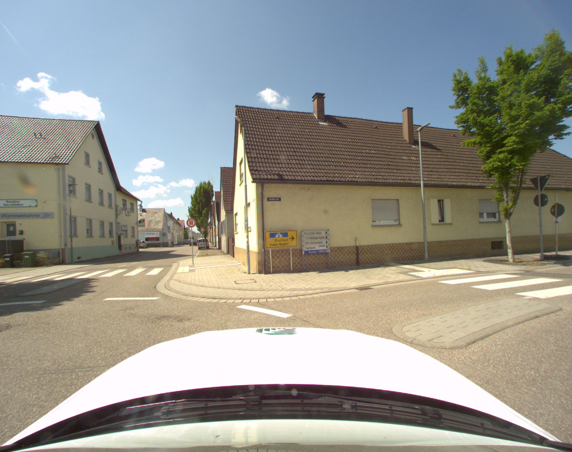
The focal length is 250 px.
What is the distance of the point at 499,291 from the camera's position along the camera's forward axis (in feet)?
20.7

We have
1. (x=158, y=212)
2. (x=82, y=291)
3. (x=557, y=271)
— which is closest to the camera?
(x=82, y=291)

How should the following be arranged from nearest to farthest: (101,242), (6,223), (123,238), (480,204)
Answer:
(480,204) < (6,223) < (101,242) < (123,238)

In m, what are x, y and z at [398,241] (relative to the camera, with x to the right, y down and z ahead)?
(5.57, 0.75, 12.62)

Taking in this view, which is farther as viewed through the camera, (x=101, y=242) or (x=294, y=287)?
(x=101, y=242)

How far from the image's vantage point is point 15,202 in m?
17.9

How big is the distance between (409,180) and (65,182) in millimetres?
25068

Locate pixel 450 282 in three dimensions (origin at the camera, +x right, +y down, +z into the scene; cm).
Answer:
(500, 171, 783)

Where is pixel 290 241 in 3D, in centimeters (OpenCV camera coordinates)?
(19, 64, 1043)

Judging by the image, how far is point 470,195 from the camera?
46.8ft

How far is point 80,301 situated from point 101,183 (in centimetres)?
2530

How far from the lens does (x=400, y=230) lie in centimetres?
1264

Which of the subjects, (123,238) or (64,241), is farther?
(123,238)

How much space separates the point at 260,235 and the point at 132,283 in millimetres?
5306

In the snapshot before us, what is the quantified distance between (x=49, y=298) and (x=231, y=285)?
5.26 metres

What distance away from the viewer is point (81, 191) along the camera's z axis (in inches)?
860

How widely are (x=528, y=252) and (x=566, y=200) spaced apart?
223 inches

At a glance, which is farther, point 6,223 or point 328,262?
point 6,223

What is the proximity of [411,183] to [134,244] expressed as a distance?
37274 mm

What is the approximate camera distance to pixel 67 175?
65.0ft

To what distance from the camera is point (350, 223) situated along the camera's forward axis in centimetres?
1168

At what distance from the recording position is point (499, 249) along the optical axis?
579 inches

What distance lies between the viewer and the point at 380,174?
12.6 m
